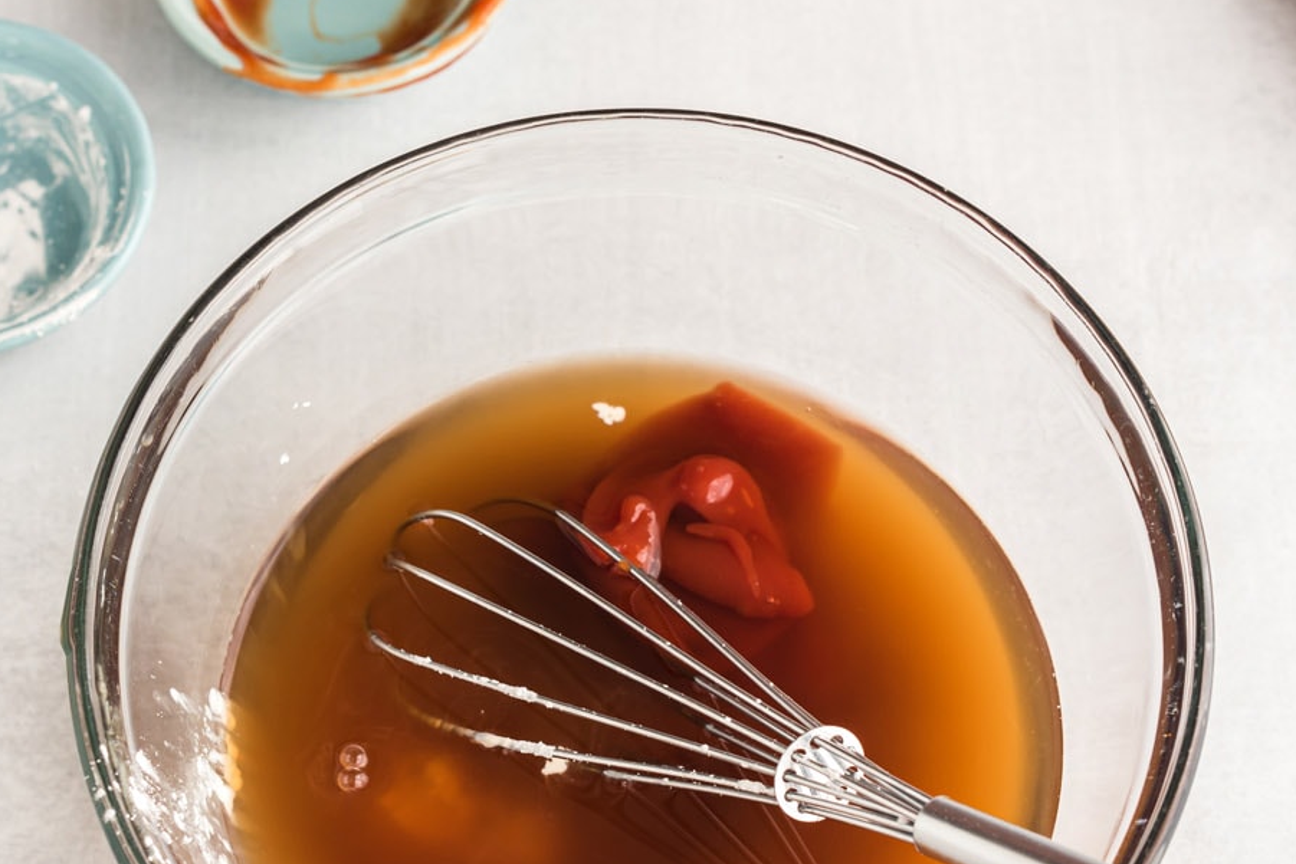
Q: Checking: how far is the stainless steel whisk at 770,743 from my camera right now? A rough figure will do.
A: 37 centimeters
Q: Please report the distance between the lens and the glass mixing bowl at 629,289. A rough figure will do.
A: 44 centimeters
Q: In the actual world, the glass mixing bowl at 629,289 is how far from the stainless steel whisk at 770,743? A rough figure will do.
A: 12 centimeters
